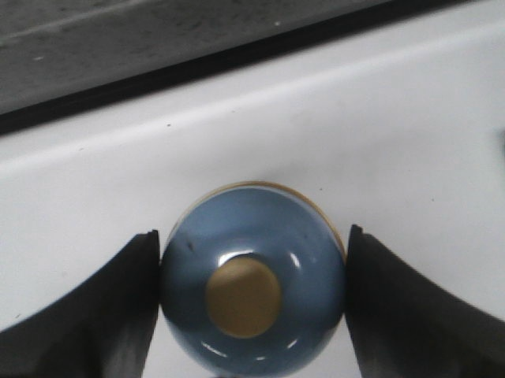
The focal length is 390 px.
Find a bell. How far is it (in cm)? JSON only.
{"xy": [252, 283], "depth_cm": 9.7}
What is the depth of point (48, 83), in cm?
15.3
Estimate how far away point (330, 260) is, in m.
0.104
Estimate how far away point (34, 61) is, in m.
0.135
